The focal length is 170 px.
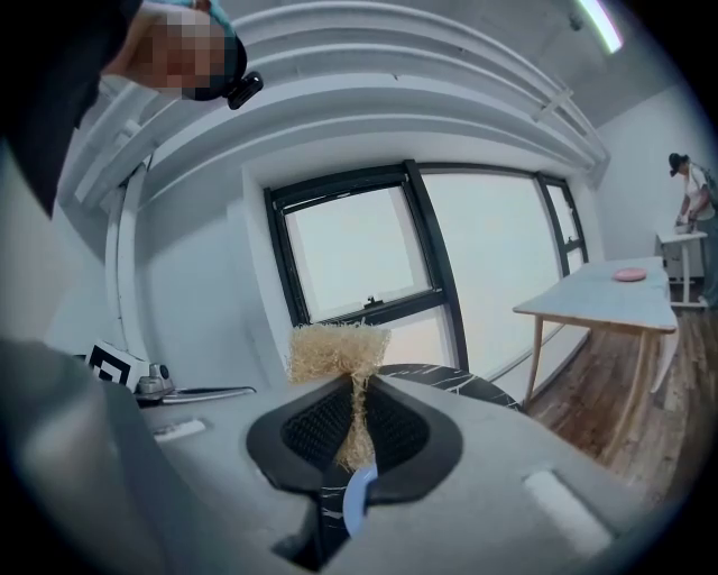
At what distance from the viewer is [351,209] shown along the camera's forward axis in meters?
0.996

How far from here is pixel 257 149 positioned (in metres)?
0.607

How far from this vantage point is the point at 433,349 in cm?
104.1

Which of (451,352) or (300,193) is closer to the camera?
(300,193)

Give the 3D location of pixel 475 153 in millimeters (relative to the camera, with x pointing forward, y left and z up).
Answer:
(906, -843, 987)

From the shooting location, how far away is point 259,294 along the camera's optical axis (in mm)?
601

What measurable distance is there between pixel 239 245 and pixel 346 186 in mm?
675

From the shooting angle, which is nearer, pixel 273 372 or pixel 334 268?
pixel 273 372

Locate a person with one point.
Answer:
[700, 193]

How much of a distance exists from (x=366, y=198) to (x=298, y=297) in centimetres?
73.4

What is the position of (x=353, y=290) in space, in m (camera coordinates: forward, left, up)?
(1.020, 0.040, -0.018)

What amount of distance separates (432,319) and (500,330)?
2.132 feet

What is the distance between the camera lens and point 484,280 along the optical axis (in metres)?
1.064

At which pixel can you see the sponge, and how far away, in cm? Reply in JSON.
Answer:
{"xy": [337, 352], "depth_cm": 10.5}

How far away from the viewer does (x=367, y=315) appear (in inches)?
37.20

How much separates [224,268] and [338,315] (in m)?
0.633

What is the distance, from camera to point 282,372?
607 mm

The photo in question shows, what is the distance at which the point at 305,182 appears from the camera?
91.2 centimetres

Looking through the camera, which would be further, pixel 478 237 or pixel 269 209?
pixel 478 237
